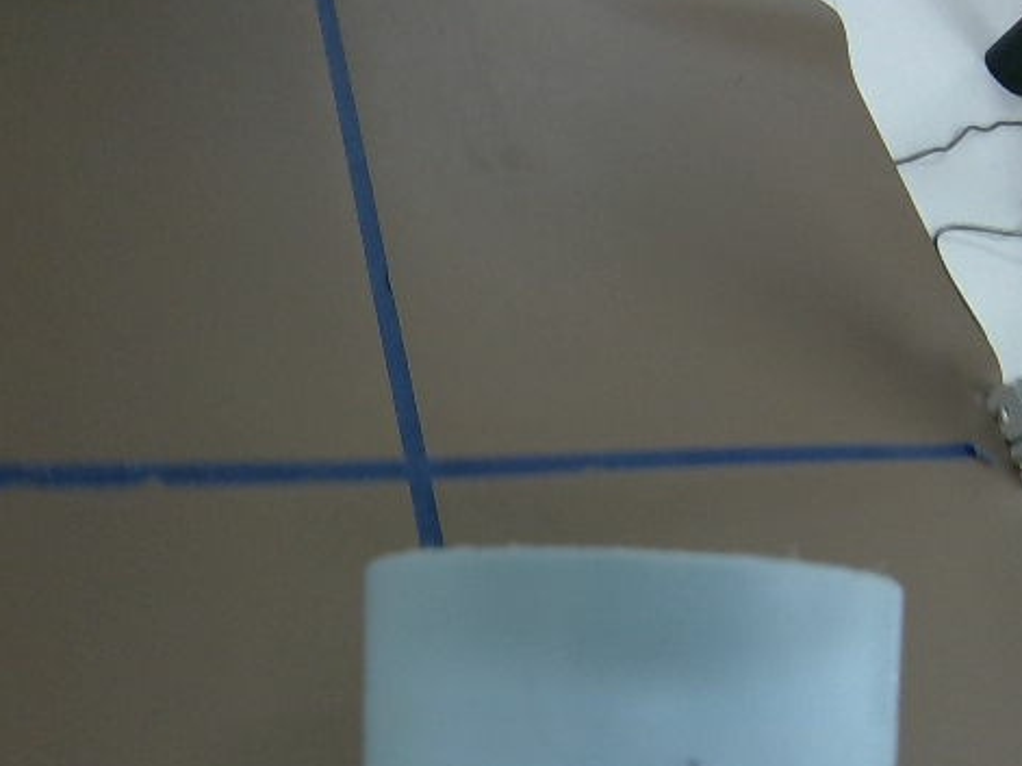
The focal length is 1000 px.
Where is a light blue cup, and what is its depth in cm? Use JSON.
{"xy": [634, 749], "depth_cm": 8.1}
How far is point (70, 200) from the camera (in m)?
0.396
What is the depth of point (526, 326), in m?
0.471
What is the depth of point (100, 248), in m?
0.392
